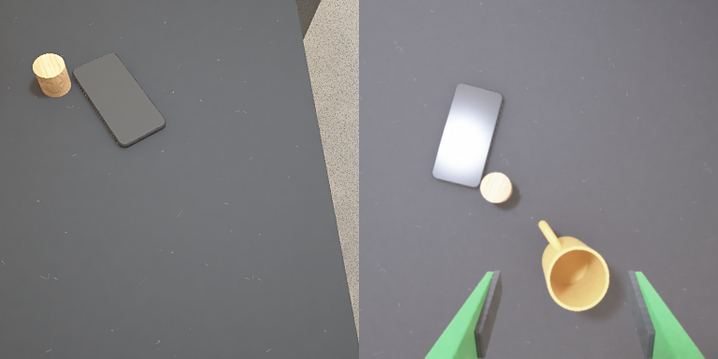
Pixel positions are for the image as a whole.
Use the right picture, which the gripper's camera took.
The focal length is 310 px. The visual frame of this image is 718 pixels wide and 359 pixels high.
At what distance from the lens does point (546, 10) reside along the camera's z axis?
0.47 m

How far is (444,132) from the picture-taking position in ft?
1.45

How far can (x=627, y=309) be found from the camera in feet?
1.44

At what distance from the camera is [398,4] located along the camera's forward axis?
461mm

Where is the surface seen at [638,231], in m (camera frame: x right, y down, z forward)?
(0.147, 0.076, 0.447)

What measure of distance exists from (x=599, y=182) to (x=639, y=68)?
18.8 cm

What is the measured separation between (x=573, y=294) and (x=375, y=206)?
0.945 ft

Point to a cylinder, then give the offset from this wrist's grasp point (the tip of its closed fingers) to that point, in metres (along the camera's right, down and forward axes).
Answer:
(496, 187), offset (-0.064, -0.027, 0.290)

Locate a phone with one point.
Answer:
(467, 135)

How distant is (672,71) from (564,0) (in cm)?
19.8

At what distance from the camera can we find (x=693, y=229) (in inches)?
17.73

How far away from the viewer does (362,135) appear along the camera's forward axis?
17.49 inches

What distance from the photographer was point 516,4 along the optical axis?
0.47 metres

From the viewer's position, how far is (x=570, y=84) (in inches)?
18.16

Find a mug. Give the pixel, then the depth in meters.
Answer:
(573, 271), 0.435 meters

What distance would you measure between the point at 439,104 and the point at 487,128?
0.253ft

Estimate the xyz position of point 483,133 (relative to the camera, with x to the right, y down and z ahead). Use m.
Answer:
(-0.077, -0.064, 0.442)
